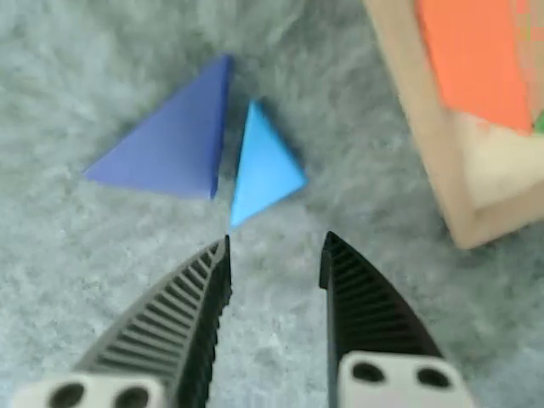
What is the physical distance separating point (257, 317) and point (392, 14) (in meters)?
0.131

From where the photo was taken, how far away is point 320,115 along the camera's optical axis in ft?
0.439

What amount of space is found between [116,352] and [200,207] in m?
0.074

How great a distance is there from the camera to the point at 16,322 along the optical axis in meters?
0.173

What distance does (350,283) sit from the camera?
10.5 centimetres

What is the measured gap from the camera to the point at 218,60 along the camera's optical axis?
0.391 feet

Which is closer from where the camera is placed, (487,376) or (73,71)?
(73,71)

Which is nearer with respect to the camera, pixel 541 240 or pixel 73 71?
pixel 73 71

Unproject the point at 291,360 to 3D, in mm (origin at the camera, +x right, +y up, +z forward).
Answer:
(11, -76, 188)

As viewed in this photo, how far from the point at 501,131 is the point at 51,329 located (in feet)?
0.669

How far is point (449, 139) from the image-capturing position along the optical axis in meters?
0.134

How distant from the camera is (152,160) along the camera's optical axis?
12.7 cm

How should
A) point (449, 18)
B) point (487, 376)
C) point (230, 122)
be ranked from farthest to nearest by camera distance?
point (487, 376)
point (230, 122)
point (449, 18)

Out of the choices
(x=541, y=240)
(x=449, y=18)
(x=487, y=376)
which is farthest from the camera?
(x=487, y=376)

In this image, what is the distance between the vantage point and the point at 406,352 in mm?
82

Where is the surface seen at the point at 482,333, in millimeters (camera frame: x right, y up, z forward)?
(102, -62, 185)

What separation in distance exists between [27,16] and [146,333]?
101mm

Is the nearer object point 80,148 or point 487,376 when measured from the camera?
point 80,148

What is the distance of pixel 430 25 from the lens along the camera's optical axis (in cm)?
11.4

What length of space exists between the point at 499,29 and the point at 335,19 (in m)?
0.049

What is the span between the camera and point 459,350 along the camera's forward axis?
189mm

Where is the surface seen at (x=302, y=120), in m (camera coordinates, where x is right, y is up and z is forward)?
(0.011, 0.029, 0.134)

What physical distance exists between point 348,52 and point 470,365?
0.545ft
